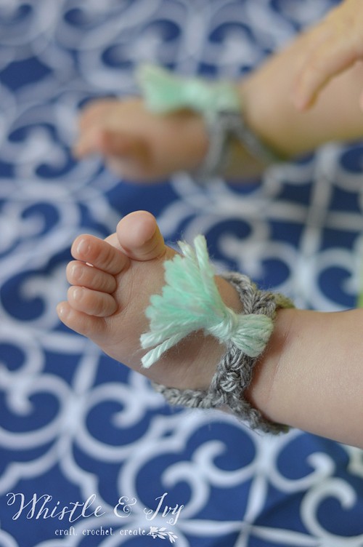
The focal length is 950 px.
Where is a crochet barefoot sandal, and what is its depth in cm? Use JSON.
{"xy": [217, 321], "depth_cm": 28.9}
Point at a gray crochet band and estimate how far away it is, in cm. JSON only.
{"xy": [234, 365], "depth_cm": 29.9}
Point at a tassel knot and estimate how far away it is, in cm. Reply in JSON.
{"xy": [198, 308], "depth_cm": 28.4}
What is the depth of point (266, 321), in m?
0.300
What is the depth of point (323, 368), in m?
0.299
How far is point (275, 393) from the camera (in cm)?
30.7
